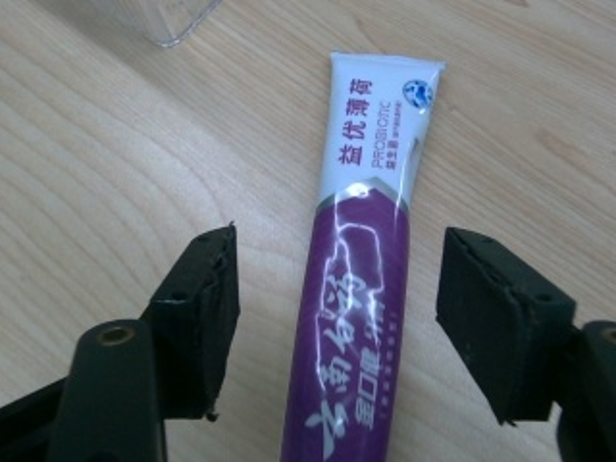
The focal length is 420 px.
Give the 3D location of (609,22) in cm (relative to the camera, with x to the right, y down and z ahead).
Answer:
(13.1, -9.1, 18.1)

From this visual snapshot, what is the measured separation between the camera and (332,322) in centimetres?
13.0

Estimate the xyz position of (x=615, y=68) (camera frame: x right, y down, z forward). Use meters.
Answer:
(0.128, -0.068, 0.175)

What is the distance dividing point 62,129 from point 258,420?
0.142 m

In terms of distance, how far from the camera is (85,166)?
0.555ft

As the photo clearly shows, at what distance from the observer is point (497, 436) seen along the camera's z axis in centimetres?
14.0

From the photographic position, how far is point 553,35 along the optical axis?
18.0cm

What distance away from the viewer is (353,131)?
150mm

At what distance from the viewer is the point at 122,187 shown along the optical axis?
0.545 ft

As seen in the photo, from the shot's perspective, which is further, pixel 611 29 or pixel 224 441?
pixel 611 29

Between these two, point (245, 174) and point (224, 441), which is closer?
point (224, 441)

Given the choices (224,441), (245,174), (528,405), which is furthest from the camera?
(245,174)

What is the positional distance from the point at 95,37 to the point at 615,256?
0.234 meters

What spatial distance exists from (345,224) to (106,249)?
9.3 centimetres

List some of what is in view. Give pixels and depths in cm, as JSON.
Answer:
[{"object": "wooden table", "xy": [41, 174], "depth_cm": 16.9}, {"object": "purple-and-white plastic toothpaste tube", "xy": [359, 289], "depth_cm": 13.2}]

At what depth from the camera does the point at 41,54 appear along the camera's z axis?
187 millimetres

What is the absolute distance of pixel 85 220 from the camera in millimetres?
163

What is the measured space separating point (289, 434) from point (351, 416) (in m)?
0.019
